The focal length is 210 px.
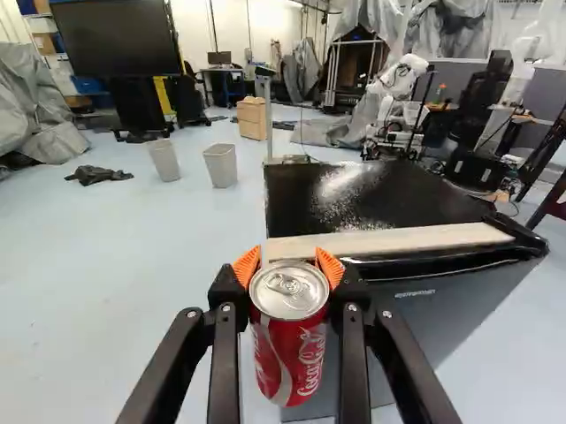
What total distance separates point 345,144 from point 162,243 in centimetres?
281.9

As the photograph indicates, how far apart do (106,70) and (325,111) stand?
14.969ft

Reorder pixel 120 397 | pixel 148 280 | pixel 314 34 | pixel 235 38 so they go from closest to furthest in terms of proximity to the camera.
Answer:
1. pixel 120 397
2. pixel 148 280
3. pixel 235 38
4. pixel 314 34

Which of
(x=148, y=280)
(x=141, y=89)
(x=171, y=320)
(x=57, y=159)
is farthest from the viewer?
(x=141, y=89)

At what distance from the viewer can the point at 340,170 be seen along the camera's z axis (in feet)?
2.033

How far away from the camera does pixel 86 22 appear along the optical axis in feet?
8.219

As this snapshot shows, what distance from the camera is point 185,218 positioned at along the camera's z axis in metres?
1.792

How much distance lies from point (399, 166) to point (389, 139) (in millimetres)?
1894

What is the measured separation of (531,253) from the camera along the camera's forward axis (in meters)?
0.348

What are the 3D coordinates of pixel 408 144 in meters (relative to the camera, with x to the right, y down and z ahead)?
(1.202, -0.797, 2.166)

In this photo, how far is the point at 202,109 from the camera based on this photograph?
14.438 ft

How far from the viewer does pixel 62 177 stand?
2455 millimetres

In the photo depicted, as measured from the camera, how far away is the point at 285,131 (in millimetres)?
4193

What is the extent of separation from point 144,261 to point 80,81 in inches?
174.57

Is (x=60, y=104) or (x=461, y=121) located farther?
(x=60, y=104)

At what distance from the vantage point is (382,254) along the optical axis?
0.346 metres

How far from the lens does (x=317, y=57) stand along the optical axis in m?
6.879

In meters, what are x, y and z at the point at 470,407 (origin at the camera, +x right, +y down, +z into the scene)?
(0.695, 0.722, 0.785)

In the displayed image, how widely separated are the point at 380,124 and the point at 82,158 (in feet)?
13.284

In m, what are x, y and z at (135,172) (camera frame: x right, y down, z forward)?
(-1.903, -0.600, 2.560)

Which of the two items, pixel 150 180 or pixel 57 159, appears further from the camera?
pixel 57 159

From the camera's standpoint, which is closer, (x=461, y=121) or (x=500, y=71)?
(x=500, y=71)

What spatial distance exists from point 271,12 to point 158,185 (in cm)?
711.0
